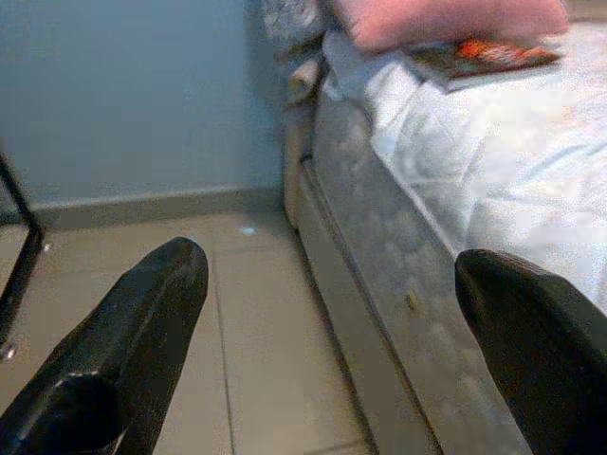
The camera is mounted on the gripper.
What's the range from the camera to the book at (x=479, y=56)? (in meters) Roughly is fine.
The depth is 0.56 m.

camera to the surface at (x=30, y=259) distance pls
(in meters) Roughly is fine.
It's 0.99 m away.

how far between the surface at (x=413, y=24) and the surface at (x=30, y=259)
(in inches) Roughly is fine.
Around 41 in.

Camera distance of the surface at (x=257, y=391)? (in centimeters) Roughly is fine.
Roughly 78 cm from the viewpoint.

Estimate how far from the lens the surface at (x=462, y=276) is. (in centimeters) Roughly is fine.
Around 10 cm.

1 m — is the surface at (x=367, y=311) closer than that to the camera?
yes

